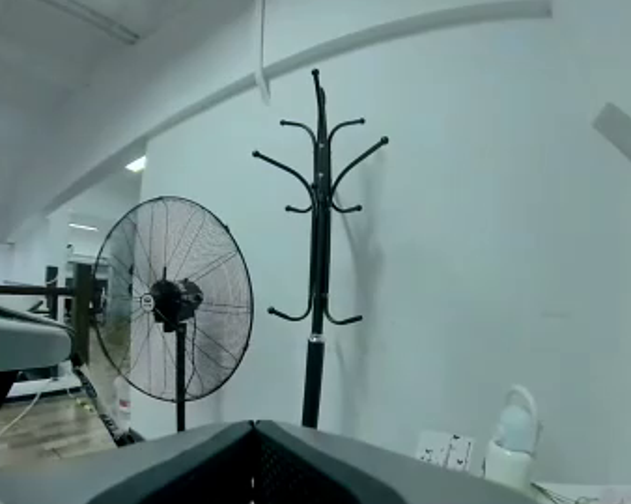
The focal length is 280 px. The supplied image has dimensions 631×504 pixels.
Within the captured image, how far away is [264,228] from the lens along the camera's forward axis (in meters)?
1.130

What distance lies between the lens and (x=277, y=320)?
40.92 inches

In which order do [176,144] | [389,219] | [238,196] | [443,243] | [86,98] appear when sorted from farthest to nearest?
[86,98], [176,144], [238,196], [389,219], [443,243]

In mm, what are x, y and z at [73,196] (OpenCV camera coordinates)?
(-2764, -730, 2562)

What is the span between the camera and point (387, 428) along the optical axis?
80.8 centimetres

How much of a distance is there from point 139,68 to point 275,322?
93.62 inches

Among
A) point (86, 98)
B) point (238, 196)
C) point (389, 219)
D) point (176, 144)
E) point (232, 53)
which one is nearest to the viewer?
point (389, 219)

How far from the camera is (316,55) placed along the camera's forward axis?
3.701 ft

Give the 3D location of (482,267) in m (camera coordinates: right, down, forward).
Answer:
(0.479, 0.037, 0.780)

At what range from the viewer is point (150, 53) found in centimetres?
183.0

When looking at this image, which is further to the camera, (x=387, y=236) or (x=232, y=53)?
(x=232, y=53)

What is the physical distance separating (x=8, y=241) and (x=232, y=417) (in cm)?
588.9

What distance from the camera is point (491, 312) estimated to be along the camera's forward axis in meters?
0.749

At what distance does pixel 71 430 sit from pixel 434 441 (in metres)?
2.170

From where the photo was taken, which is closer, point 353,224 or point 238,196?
point 353,224

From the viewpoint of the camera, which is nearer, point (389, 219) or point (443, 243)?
point (443, 243)

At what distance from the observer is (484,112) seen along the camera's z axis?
2.721 feet

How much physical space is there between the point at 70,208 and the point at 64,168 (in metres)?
1.147

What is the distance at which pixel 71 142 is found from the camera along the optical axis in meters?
2.430

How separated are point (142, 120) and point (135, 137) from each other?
0.428 ft

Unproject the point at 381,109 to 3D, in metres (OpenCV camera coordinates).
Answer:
(0.246, -0.509, 0.985)

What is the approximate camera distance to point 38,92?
241.1cm

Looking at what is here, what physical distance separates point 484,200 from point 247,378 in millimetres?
1049
